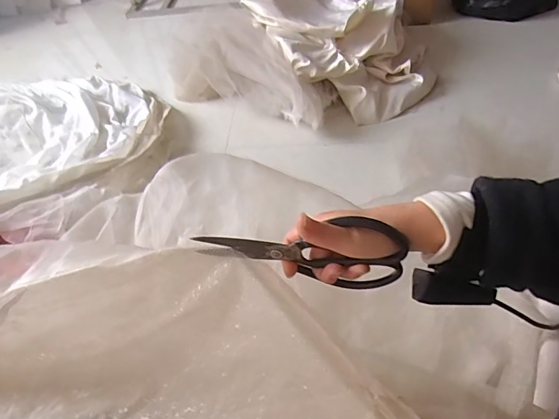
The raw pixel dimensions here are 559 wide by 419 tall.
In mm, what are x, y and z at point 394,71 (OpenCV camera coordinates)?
(393, -472, 1514)

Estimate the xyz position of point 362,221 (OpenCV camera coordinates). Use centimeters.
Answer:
(6.9, 1.0, 37.0)

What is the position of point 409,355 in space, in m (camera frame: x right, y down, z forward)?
(0.156, 0.176, 0.535)

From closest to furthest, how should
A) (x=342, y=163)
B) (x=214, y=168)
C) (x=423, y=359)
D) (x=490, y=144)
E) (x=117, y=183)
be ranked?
(x=423, y=359)
(x=214, y=168)
(x=490, y=144)
(x=117, y=183)
(x=342, y=163)

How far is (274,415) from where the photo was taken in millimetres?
404

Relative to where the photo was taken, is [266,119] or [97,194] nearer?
[97,194]

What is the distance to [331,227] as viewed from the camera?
36.8 centimetres

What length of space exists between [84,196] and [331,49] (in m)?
0.909

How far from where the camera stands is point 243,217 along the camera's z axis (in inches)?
26.82

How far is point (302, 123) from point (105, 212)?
0.729 meters

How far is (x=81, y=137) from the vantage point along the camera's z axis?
135.9 cm

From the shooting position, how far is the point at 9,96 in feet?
5.011

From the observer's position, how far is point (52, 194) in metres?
1.088

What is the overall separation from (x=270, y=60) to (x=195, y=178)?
0.831 m

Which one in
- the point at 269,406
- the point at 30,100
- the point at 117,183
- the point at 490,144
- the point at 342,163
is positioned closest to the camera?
the point at 269,406

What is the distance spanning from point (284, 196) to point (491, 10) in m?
1.570

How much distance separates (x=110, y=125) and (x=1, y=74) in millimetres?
1027

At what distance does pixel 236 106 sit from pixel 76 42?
1.398 meters

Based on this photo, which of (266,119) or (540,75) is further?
(540,75)

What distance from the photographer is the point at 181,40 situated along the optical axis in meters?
1.838

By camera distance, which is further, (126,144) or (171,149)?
(171,149)

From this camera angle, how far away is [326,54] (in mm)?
1465

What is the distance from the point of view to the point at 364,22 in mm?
1476
